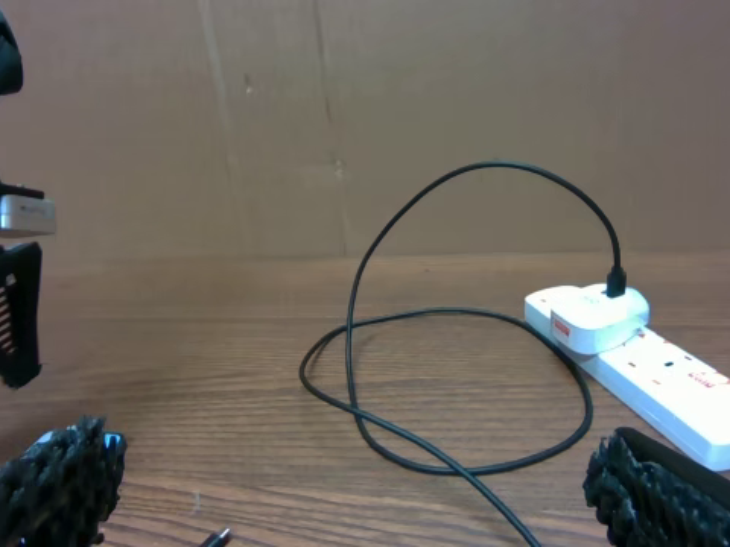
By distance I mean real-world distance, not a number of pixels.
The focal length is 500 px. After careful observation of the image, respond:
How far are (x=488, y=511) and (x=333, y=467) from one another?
4.15 inches

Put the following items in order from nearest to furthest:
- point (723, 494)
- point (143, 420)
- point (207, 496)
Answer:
1. point (723, 494)
2. point (207, 496)
3. point (143, 420)

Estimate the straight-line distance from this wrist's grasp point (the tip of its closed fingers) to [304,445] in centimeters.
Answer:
28.1

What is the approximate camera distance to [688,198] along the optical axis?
1.779 feet

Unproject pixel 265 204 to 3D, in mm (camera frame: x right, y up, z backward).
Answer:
(-132, 92, -654)

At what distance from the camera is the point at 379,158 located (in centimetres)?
59.6

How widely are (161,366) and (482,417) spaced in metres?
0.300

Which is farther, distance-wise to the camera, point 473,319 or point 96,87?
point 96,87

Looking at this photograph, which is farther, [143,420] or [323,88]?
[323,88]

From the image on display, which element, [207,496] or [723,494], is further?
[207,496]

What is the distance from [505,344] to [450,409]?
0.326ft

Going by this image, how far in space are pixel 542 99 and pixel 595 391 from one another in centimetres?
32.0

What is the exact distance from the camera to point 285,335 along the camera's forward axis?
19.64 inches

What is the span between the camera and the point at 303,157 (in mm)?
616

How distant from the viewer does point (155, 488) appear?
0.336 metres

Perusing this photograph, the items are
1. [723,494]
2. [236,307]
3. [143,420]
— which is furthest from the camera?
[236,307]

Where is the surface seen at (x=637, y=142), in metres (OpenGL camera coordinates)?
(0.295, 0.142, -0.529)

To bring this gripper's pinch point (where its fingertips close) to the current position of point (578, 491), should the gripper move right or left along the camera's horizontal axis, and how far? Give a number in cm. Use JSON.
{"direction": "right", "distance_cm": 12.9}

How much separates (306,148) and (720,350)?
0.471 meters

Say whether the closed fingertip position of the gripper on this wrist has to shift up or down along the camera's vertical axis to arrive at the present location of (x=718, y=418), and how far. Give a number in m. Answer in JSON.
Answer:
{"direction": "down", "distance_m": 0.055}

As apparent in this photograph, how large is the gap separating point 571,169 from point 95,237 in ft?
2.182

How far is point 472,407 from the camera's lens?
0.373 meters

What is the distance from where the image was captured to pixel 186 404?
0.415 metres

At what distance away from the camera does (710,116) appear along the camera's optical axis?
0.504 m

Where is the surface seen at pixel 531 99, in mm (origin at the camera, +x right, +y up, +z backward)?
(181, 189, -533)

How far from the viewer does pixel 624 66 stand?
1.645 ft

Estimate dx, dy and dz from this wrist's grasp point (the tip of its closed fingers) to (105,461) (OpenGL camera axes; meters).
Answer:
(-0.048, 0.000, 0.005)
